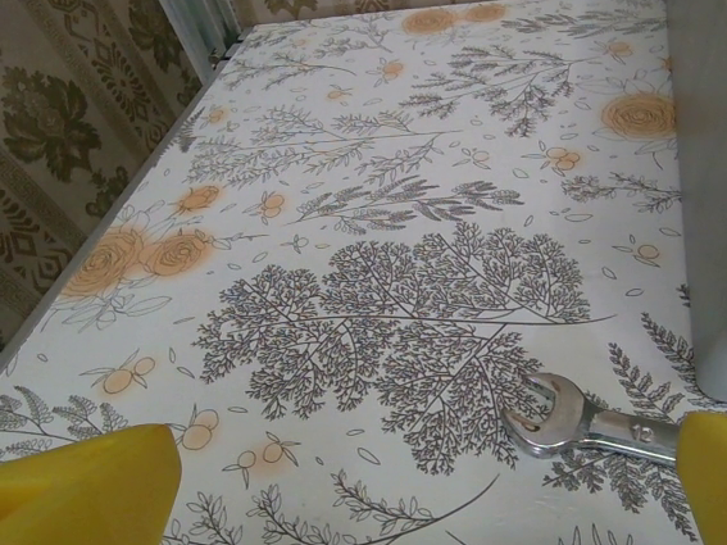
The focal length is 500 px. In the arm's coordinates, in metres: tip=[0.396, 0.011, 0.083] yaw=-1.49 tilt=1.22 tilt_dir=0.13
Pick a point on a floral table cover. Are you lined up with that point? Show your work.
Floral table cover: pixel (412, 209)
Going straight down, the gripper lands at: (456, 540)
Error right in the image: about -0.011 m
Error up in the image: about 0.138 m
Image right, in the arm's axes = (cos(yaw), sin(yaw)) = (cos(-1.49), sin(-1.49)) = (0.081, -0.997)
Image up, in the arm's axes = (-sin(yaw), cos(yaw)) = (0.997, 0.081)
Move = error right * image right + error up * image up = -0.011 * (0.081, -0.997) + 0.138 * (0.997, 0.081) = (0.137, 0.022) m
Goal = tip + move = (0.396, 0.011) + (0.137, 0.022) = (0.533, 0.033) m
Length of the move = sqrt(0.137^2 + 0.022^2) = 0.139 m
Lined up (within 0.02 m)? 0.139 >= 0.02, so no
